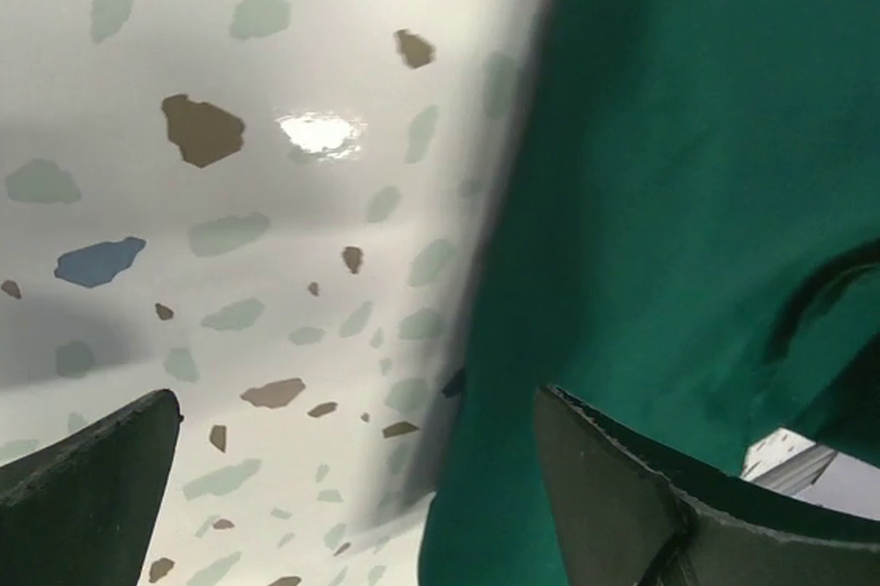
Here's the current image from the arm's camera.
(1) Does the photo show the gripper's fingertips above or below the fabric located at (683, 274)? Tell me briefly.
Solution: In the photo, the gripper's fingertips are below the fabric located at (683, 274).
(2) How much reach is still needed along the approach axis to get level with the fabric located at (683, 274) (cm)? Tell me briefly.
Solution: Roughly 4.1 centimetres.
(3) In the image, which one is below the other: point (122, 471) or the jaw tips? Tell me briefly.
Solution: Point (122, 471) appears below the jaw tips in the image.
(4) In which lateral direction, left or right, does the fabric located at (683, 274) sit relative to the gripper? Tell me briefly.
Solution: That's right.
